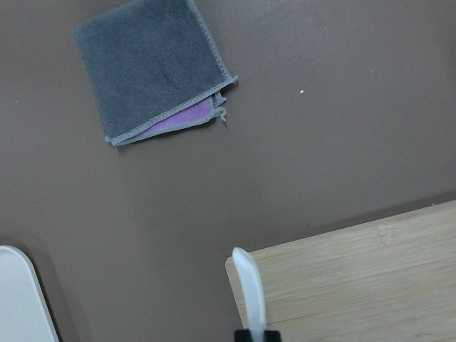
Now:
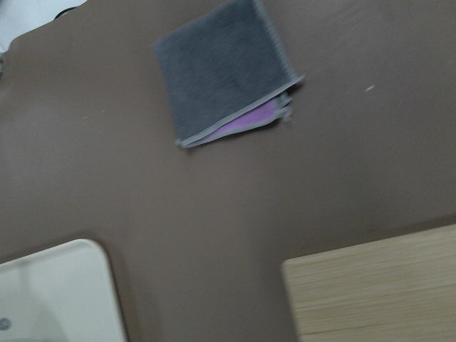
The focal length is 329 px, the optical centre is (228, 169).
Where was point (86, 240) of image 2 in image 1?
[7, 247]
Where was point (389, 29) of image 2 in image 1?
[319, 33]
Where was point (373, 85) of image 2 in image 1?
[304, 88]
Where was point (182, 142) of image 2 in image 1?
[112, 140]
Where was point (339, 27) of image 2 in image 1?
[272, 27]
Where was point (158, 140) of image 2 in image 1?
[84, 137]
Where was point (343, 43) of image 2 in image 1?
[275, 44]
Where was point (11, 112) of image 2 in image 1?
out of view
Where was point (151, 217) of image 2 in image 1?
[81, 220]
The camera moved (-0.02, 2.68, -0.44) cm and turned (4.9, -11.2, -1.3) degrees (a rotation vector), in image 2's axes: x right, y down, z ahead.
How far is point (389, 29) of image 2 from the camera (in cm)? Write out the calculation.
In image 1: (319, 33)
Lens distortion: small
Without the rotation = (319, 33) rotated by (-4.9, 11.2, 1.3) degrees = (392, 59)
Disparity in y = 59 - 29 = 30 px
Pixels from centre = 59 - 169 = -110 px
Depth = (focal length * move down - pixels from centre * move ahead) / disparity = (329 * 2.68 - (-110) * (-0.44)) / 30 = (881.72 - 48.4) / 30 = 833.32 / 30 = 27.8 cm
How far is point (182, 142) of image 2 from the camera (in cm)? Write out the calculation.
In image 1: (112, 140)
Lens distortion: small
Without the rotation = (112, 140) rotated by (-4.9, 11.2, 1.3) degrees = (181, 167)
Disparity in y = 167 - 142 = 25 px
Pixels from centre = 167 - 169 = -2 px
Depth = (focal length * move down - pixels from centre * move ahead) / disparity = (329 * 2.68 - (-2) * (-0.44)) / 25 = (881.72 - 0.88) / 25 = 880.84 / 25 = 35.2 cm
